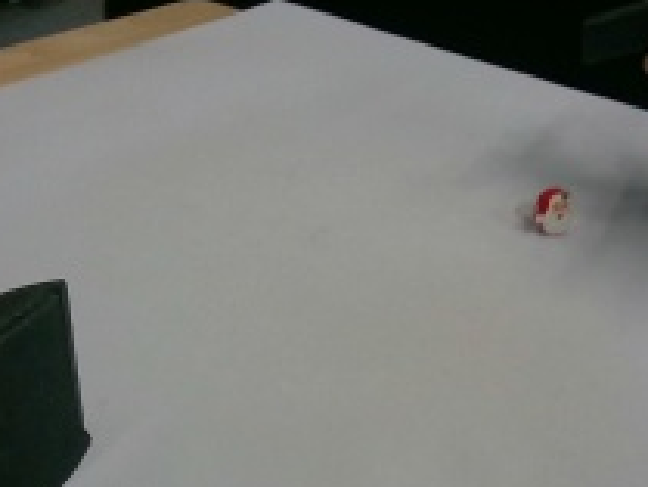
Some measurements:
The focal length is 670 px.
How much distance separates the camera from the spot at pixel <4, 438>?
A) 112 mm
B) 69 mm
B
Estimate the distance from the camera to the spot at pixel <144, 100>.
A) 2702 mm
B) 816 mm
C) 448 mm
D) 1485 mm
C
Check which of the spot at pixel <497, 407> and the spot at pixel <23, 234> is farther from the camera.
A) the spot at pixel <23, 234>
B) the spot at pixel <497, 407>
A
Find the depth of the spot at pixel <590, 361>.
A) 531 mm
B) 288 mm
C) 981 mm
B
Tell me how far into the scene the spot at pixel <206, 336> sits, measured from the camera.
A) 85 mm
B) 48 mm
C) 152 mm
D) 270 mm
D
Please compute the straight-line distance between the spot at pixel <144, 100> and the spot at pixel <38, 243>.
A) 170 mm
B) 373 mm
A
